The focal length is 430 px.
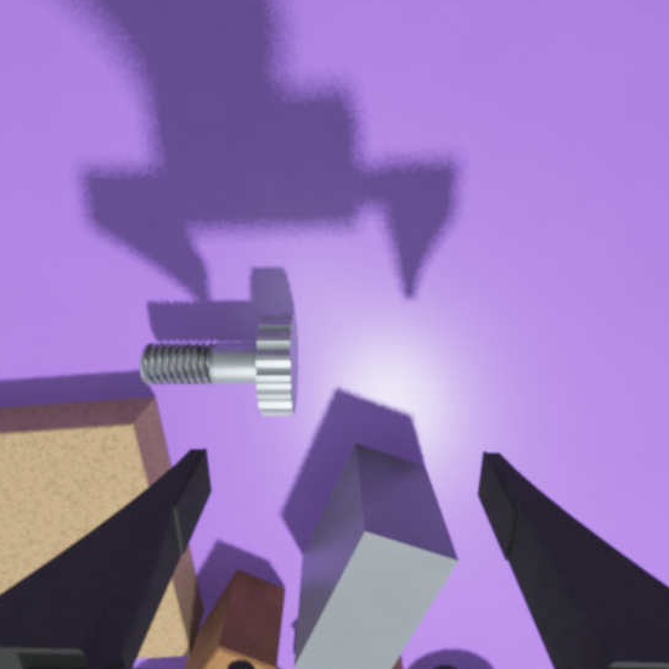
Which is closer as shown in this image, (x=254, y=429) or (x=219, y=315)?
(x=219, y=315)

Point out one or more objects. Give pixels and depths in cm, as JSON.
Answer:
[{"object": "bolt", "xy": [235, 364], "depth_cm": 18.9}, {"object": "box", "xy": [79, 488], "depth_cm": 21.3}, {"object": "block", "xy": [371, 567], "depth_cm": 18.4}]

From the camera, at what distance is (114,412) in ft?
0.704

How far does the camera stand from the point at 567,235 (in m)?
0.206

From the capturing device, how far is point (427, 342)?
22.2 centimetres

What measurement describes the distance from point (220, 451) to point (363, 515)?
0.312 ft

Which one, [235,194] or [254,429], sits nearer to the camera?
[235,194]

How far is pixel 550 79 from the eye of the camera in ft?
0.606

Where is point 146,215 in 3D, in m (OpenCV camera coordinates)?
(-0.088, -0.055, 0.201)

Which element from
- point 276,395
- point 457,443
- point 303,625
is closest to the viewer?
point 276,395

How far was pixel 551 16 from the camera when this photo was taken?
0.177m

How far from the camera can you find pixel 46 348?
221 mm

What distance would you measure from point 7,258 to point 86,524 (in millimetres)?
139

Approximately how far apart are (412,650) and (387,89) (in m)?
0.340

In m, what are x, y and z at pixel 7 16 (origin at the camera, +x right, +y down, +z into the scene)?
(-0.134, -0.130, 0.175)

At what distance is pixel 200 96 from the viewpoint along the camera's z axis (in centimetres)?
18.5

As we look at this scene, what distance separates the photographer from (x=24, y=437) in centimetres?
20.4

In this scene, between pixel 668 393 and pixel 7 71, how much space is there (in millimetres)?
354
